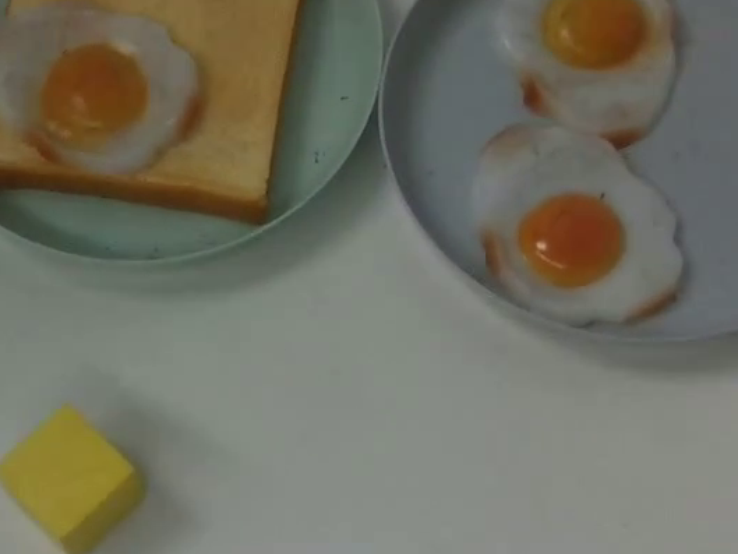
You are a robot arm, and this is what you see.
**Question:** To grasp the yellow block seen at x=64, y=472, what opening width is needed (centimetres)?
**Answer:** 4.3 centimetres, roughly.

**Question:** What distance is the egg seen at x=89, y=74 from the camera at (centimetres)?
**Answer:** The camera is 48.0 centimetres from the egg seen at x=89, y=74.

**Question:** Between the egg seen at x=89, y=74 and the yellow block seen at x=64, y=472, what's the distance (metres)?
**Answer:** Best guess: 0.159 metres.

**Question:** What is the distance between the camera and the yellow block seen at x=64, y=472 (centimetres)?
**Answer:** Estimated at 42.3 centimetres.

